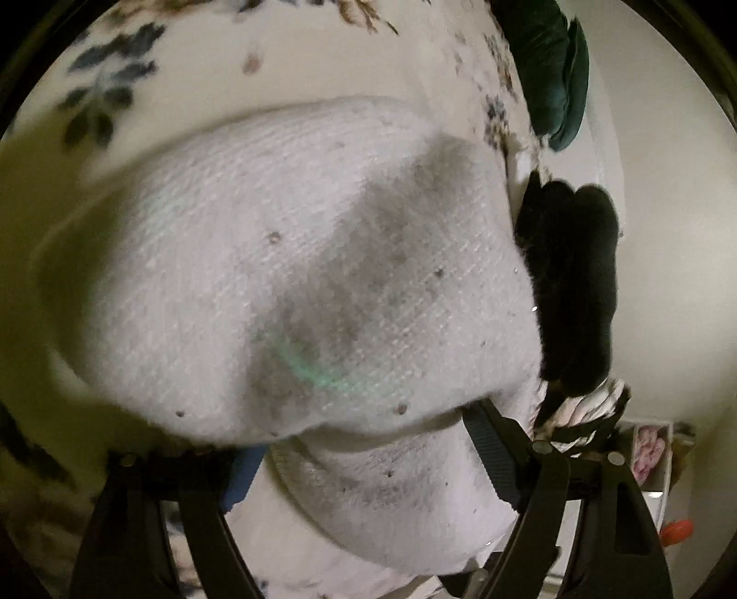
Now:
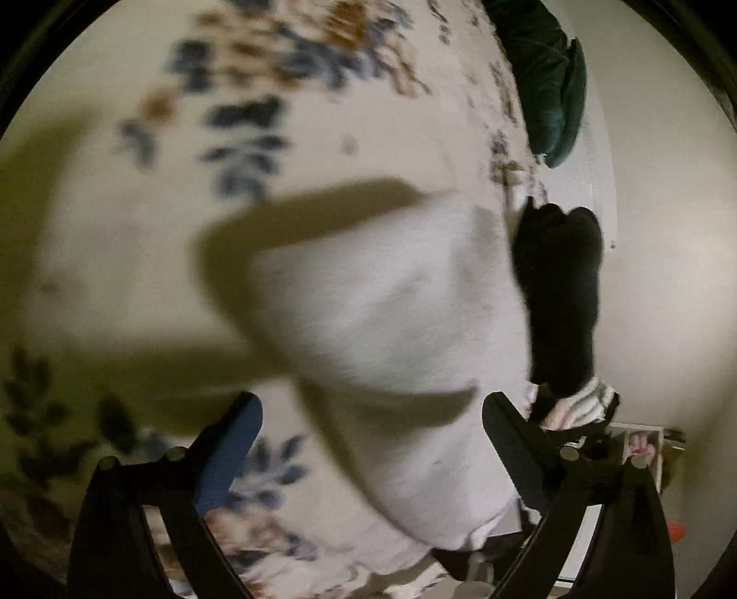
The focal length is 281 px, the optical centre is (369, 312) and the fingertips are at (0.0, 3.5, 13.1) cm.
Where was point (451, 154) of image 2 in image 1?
[431, 99]
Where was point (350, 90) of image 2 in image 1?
[270, 12]
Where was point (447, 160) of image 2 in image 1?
[425, 102]
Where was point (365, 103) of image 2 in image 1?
[290, 23]
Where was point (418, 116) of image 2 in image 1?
[379, 48]
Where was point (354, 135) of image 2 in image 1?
[266, 52]
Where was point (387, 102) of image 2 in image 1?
[327, 27]
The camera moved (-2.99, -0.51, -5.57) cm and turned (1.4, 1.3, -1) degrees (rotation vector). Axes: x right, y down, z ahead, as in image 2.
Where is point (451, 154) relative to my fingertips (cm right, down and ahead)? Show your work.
In image 1: (431, 99)
Lens distortion: too large to triangulate
Depth by eye: about 21.0 cm
Right of the camera: about 7.2 cm
Down from the camera: about -13.8 cm
From the fingertips = (right, down, depth) - fingertips = (7.2, -13.8, 21.0) - (0.0, 3.5, 13.1) = (7.2, -17.3, 7.9) cm
Is that point where the fingertips would close? no
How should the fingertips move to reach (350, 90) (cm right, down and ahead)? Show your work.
In image 1: (270, 12)
Lens distortion: too large to triangulate
Depth by eye: about 11.5 cm
Right of the camera: about -1.0 cm
Down from the camera: about -11.8 cm
From the fingertips = (right, down, depth) - fingertips = (-1.0, -11.8, 11.5) - (0.0, 3.5, 13.1) = (-1.0, -15.3, -1.6) cm
Is that point where the fingertips would close? no
